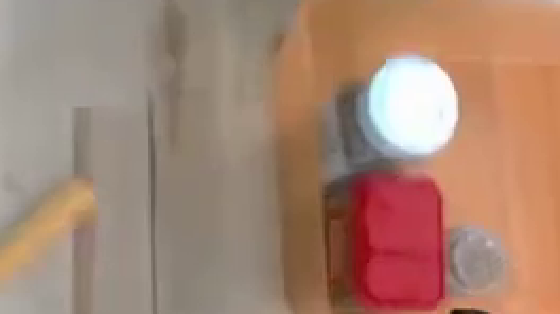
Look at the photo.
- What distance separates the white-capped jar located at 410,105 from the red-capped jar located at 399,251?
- 6.9 cm
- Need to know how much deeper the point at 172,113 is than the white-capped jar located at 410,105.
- 7.4 cm
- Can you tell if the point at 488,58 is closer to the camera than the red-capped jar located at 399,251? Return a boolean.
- False
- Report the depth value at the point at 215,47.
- 42.6 cm
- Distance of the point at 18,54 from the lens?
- 38.1 cm
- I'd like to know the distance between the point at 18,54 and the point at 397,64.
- 20.6 cm
